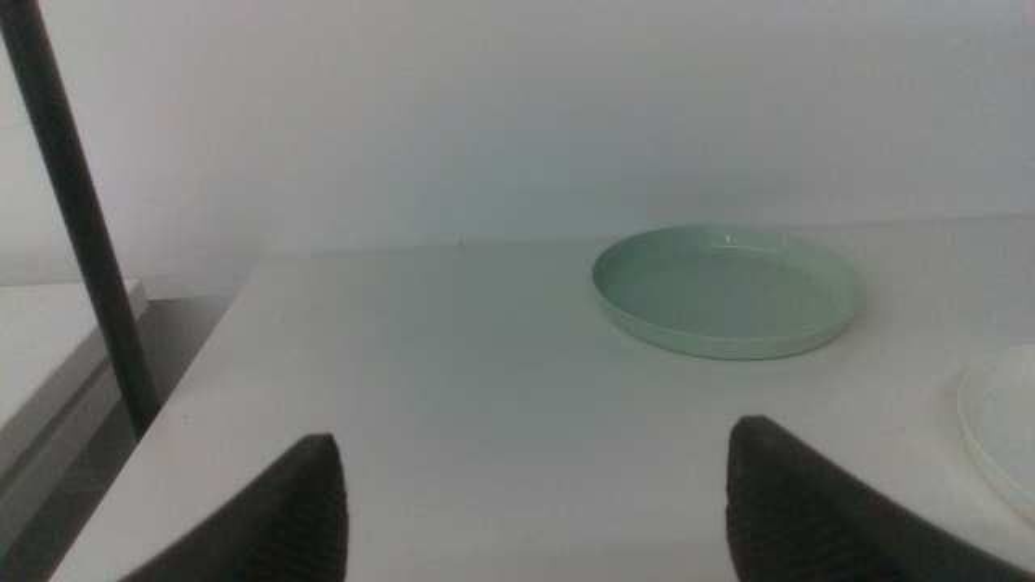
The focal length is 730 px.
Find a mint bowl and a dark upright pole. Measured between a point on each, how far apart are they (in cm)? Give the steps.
Mint bowl: at (730, 291), depth ≈ 54.8 cm
Dark upright pole: at (81, 227), depth ≈ 37.7 cm
Offset in the image plane ≈ 38.4 cm
Depth offset = 54.8 - 37.7 = 17.1 cm
Distance = sqrt(offset in the image plane^2 + depth offset^2) = sqrt(38.4^2 + 17.1^2) = 42.0 cm
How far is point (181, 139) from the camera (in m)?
0.61
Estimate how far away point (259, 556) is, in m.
0.08
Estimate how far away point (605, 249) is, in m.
0.58
